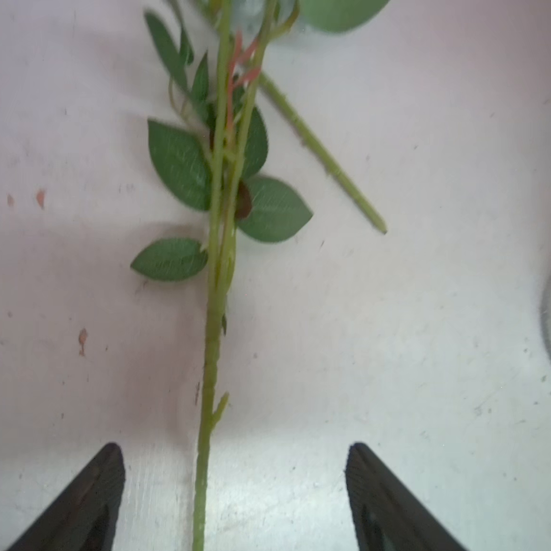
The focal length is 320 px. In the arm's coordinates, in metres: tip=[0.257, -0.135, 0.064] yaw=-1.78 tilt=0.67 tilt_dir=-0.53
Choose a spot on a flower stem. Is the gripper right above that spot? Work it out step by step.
Flower stem: pixel (212, 342)
Where the gripper would land: (202, 420)
Error right in the picture ≈ 0.003 m
Error up in the picture ≈ 0.032 m
Picture right, in the arm's axes = (cos(yaw), sin(yaw)) = (cos(-1.78), sin(-1.78)) = (-0.208, -0.978)
Picture up, in the arm's axes = (-sin(yaw), cos(yaw)) = (0.978, -0.208)
Move = error right × picture right + error up × picture up = 0.003 × (-0.208, -0.978) + 0.032 × (0.978, -0.208) = (0.031, -0.010) m
New position = tip + move = (0.257, -0.135) + (0.031, -0.010) = (0.288, -0.145) m
Distance to move = √(0.031² + (-0.010)²) = 0.033 m
Lined up (within 0.02 m)? 0.033 ≥ 0.02, so no
